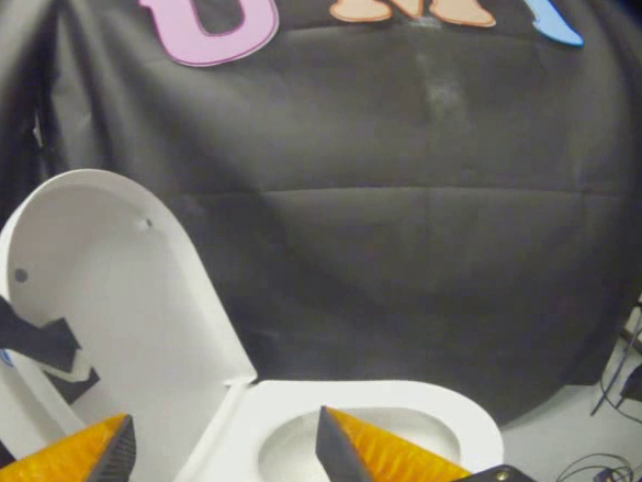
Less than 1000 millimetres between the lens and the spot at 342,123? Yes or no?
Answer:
Yes
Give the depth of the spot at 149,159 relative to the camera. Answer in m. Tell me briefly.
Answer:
The camera is separated from the spot at 149,159 by 0.781 metres.
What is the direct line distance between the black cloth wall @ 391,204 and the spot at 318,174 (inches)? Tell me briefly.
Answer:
The straight-line distance between the black cloth wall @ 391,204 and the spot at 318,174 is 6.3 inches.
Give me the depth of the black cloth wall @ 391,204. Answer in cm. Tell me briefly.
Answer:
The range from the camera to the black cloth wall @ 391,204 is 70.7 centimetres.
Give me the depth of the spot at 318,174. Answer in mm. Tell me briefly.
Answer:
The spot at 318,174 is at a depth of 722 millimetres.
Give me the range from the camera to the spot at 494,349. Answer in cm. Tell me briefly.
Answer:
Seen from the camera, the spot at 494,349 lies at a depth of 72.4 centimetres.
